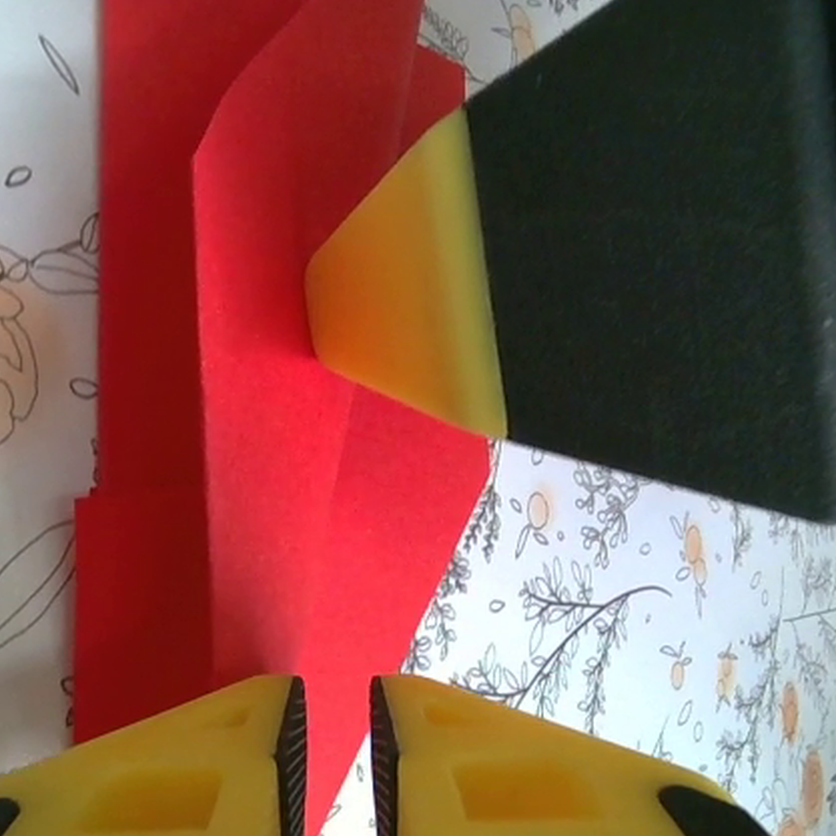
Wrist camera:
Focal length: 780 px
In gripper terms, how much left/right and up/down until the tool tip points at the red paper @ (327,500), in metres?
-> Left by 0.001m, up by 0.006m.
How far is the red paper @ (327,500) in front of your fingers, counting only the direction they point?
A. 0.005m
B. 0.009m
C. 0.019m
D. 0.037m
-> D
